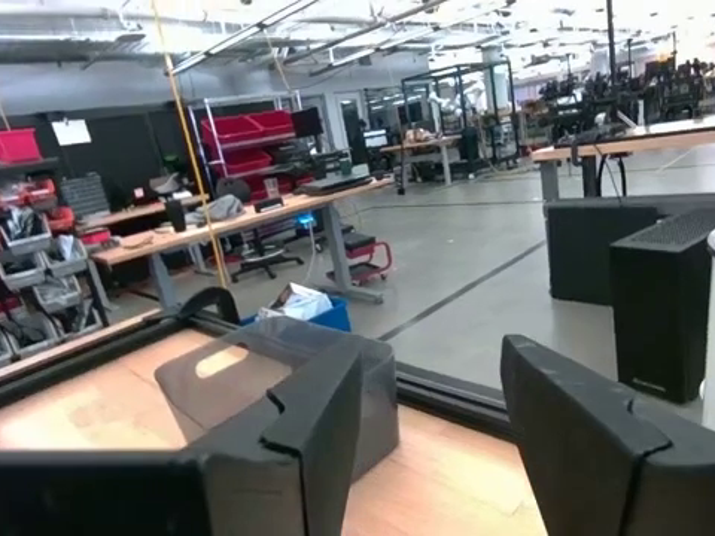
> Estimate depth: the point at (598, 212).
225.6 centimeters.
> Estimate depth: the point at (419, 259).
387.0 centimeters.
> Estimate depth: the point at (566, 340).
216.2 centimeters.
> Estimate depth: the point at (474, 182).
610.6 centimeters.
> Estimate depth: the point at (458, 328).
253.5 centimeters.
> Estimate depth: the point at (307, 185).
302.9 centimeters.
